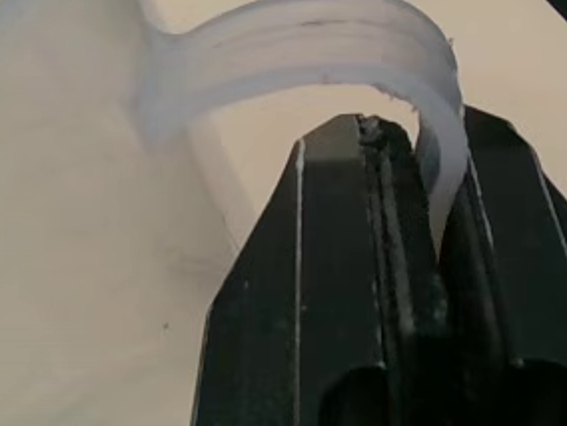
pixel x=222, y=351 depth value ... 6.2 cm
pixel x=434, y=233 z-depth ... 7.0 cm
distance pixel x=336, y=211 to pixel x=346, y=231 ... 0.3 cm
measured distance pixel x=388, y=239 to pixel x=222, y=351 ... 1.6 cm
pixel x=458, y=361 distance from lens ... 6.3 cm
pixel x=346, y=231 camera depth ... 6.6 cm
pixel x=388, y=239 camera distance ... 6.6 cm
